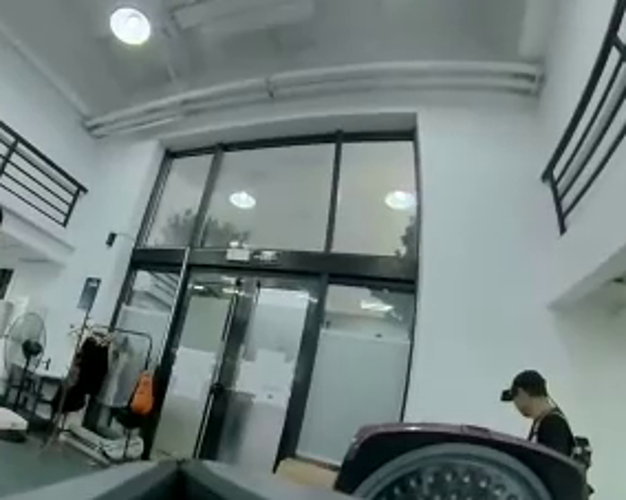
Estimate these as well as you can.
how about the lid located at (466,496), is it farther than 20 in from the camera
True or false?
false
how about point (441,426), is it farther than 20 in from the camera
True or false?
false
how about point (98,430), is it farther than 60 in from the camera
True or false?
true
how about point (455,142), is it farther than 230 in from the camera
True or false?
false
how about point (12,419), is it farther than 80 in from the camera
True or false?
false
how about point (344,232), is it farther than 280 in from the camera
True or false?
false
